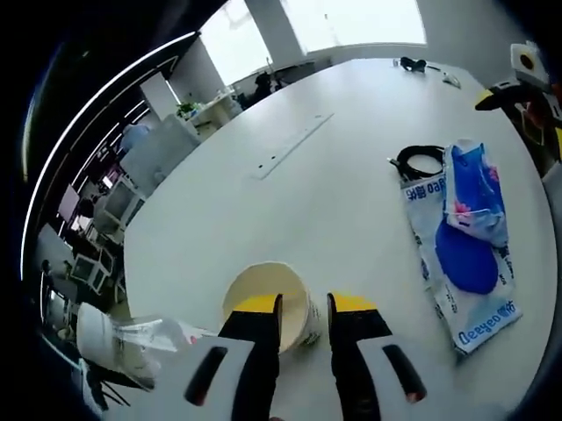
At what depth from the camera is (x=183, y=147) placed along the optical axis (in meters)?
0.87

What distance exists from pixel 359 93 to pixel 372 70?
518mm

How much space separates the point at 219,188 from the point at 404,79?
2.806 feet

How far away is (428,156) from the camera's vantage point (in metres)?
0.25

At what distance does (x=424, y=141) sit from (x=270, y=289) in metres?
0.36

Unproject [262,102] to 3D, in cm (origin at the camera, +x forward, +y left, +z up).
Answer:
(84.6, 19.2, 60.6)

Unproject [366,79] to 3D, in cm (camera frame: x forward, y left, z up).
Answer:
(63.4, -30.6, 61.8)

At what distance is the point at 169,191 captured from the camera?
0.53m

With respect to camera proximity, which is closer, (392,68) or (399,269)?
(399,269)

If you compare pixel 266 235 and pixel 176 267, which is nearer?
pixel 266 235

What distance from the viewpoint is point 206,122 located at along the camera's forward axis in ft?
12.82

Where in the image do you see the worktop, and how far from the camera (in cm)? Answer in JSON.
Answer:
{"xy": [290, 202], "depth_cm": 28.7}

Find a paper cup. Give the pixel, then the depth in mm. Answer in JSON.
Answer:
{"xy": [270, 278], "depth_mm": 126}

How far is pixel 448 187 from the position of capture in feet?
0.55

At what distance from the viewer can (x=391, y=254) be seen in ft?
0.60

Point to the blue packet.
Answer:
[465,246]

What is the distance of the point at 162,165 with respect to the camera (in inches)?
31.49

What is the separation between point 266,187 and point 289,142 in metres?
0.15

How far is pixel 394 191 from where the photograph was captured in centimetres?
23.2

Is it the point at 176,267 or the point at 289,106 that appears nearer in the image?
the point at 176,267
